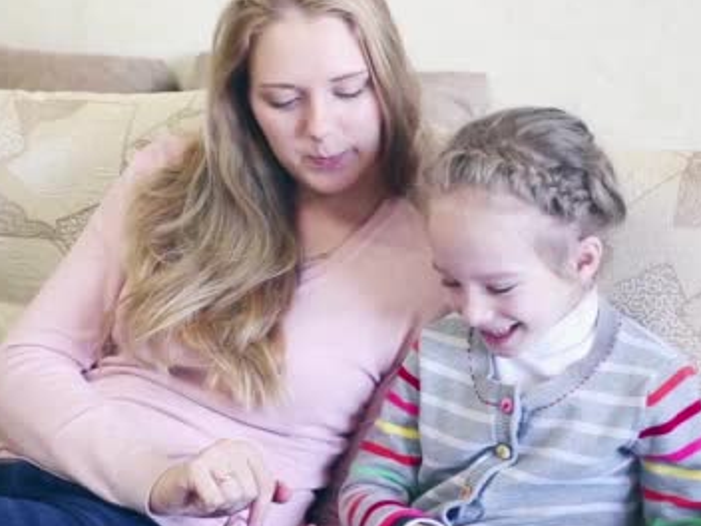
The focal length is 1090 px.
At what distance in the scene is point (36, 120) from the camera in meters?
1.50

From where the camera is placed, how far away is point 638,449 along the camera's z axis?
999 millimetres

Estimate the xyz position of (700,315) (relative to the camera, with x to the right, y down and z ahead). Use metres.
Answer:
(0.36, 0.05, 1.15)

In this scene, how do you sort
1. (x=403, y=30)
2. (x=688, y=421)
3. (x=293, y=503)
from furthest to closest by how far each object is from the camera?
(x=403, y=30), (x=293, y=503), (x=688, y=421)

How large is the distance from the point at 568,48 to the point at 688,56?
0.15 meters

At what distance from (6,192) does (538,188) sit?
83cm

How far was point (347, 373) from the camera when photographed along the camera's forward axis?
1164 mm

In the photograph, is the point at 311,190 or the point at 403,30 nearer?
the point at 311,190

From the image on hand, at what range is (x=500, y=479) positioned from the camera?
1.01 m

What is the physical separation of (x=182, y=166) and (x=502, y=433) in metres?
0.52

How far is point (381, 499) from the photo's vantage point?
104 cm

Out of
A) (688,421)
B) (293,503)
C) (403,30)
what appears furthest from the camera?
(403,30)

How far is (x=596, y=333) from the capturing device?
1.02 m

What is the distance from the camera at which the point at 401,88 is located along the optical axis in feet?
3.82

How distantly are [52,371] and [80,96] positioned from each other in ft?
1.61

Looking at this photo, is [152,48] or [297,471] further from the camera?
[152,48]

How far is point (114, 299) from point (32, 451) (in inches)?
7.8

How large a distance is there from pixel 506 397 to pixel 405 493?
15 cm

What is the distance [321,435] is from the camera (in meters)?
1.18

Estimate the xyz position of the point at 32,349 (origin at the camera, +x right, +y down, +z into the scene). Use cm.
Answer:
(-36, 10, 120)

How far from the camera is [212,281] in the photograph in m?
1.19

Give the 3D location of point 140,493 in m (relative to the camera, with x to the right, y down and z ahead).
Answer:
(-0.21, 0.23, 1.07)

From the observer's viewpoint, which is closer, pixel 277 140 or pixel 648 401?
pixel 648 401
